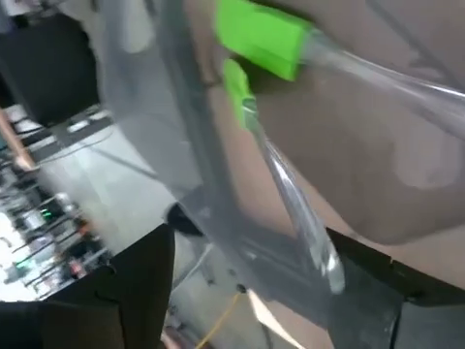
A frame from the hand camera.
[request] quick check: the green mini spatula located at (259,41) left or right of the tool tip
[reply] Right
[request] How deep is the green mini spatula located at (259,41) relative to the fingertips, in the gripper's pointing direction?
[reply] 9.0 centimetres
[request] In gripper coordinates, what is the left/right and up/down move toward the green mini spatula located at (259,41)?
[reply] 1.9 centimetres to the right and 6.7 centimetres up
